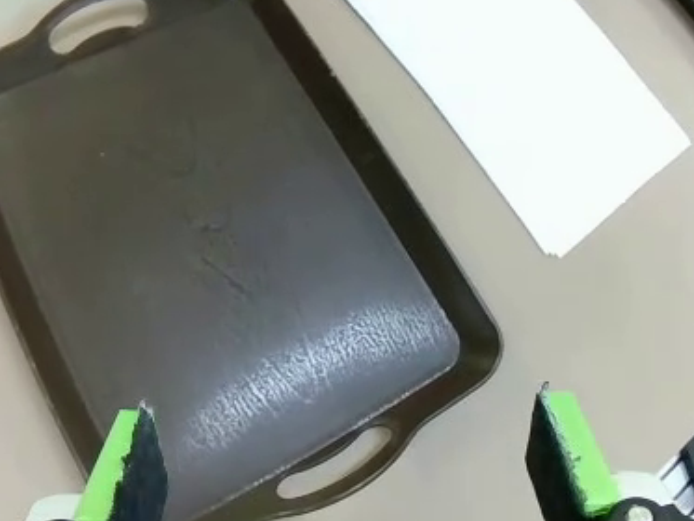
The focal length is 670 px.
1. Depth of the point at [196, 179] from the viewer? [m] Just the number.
0.476
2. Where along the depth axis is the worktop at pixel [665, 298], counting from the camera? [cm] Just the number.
53.3
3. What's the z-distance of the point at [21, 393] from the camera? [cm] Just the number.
41.2
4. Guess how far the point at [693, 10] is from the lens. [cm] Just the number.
63.6
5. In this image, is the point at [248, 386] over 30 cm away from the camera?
yes
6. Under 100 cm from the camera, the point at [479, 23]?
yes
